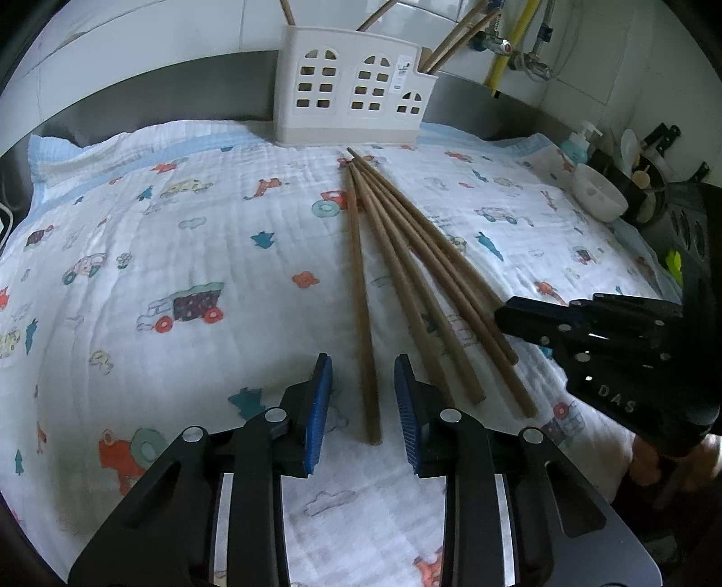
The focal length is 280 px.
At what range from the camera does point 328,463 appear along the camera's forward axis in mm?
99

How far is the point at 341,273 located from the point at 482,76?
51.2 centimetres

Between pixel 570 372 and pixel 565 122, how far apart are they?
65.7 centimetres

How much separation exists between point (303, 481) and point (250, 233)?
15.2 cm

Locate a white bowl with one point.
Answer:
[595, 197]

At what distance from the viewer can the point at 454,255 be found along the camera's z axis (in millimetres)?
188

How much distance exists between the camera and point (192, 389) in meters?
0.105

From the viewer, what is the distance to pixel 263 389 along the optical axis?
0.114 metres

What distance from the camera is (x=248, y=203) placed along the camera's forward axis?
0.641ft

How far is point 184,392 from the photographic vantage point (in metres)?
0.103

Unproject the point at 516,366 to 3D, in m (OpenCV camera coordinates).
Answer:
(0.090, 0.044, 0.143)

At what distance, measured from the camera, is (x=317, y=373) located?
4.09 inches

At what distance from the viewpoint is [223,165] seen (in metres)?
0.230

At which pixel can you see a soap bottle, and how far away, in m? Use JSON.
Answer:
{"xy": [580, 142], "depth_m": 0.370}

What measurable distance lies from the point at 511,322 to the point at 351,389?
0.101m

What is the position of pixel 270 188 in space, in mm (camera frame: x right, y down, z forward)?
(-78, -87, 213)

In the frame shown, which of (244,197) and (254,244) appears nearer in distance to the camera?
(254,244)

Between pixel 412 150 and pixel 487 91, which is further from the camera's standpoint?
pixel 487 91

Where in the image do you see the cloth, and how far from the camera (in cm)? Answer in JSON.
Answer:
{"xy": [181, 249], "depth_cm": 15.6}

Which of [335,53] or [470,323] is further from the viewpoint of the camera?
[335,53]

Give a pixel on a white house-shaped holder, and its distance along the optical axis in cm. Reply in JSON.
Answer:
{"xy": [357, 104], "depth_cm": 26.0}
